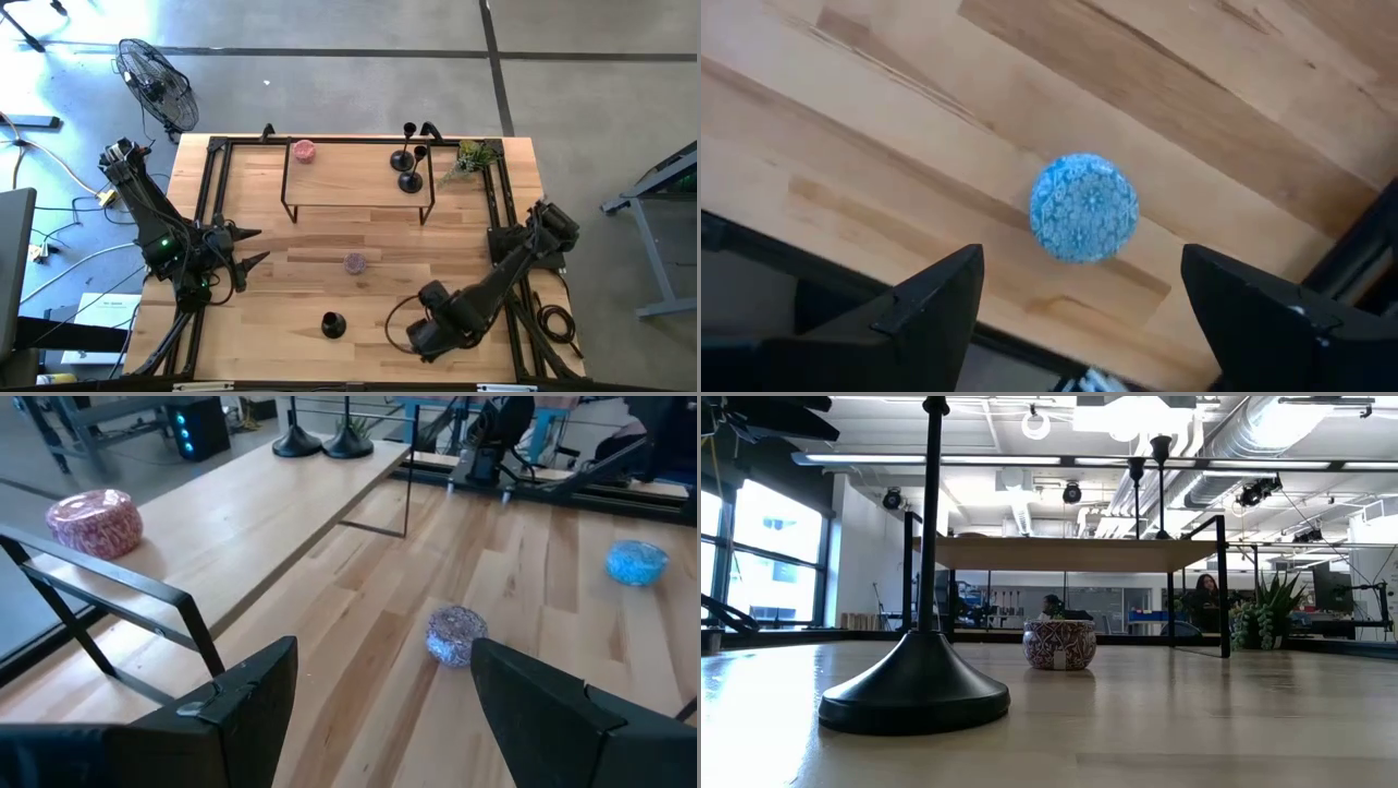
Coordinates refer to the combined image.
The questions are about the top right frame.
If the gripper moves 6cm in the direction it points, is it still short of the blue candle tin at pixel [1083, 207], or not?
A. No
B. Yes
B. Yes
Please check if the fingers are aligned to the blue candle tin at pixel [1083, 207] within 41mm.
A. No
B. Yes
B. Yes
